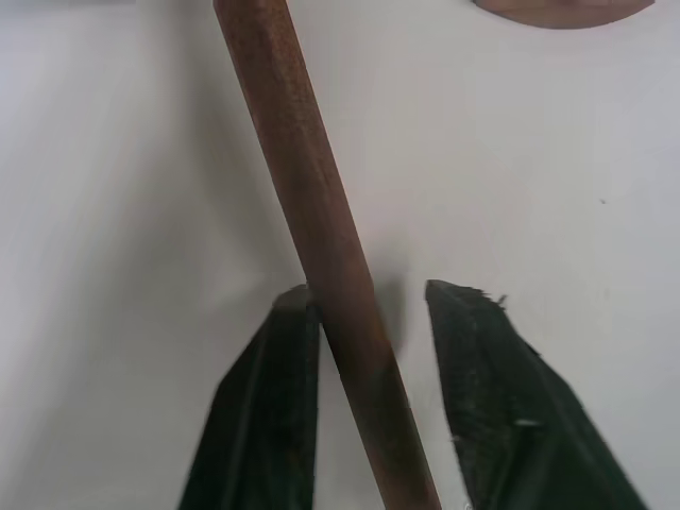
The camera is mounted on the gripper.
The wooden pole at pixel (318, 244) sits 8.0 centimetres from the camera.
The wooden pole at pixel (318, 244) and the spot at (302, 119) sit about 2.3 centimetres from each other.
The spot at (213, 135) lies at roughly 10.8 centimetres from the camera.
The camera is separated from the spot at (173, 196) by 10.8 centimetres.
